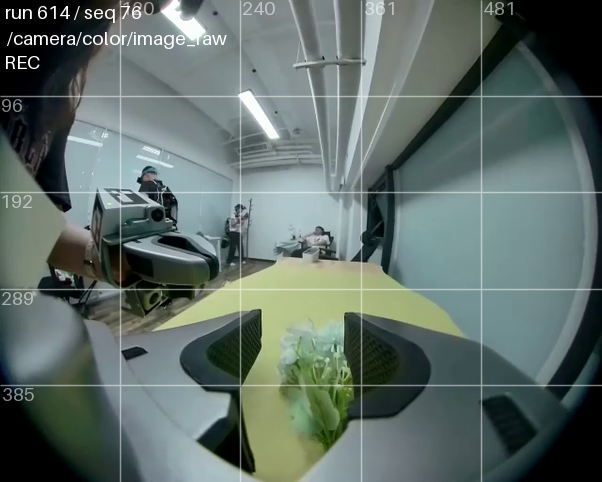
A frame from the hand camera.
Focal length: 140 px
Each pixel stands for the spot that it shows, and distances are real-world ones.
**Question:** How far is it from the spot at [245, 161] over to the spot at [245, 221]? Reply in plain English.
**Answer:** Around 1.64 m, point to point.

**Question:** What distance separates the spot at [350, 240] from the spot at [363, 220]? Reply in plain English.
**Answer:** I get 0.45 m.

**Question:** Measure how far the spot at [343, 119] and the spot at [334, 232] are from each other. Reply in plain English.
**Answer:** I get 2.75 m.

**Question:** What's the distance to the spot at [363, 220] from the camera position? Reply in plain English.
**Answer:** About 2.50 m.

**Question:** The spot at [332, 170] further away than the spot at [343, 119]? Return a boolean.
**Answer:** true

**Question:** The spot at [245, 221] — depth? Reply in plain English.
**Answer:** I'd estimate 3.66 m.

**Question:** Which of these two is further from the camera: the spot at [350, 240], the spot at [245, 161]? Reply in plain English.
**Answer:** The spot at [245, 161], I'd say.

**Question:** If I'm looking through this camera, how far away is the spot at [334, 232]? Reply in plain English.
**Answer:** Its depth is about 3.59 m.

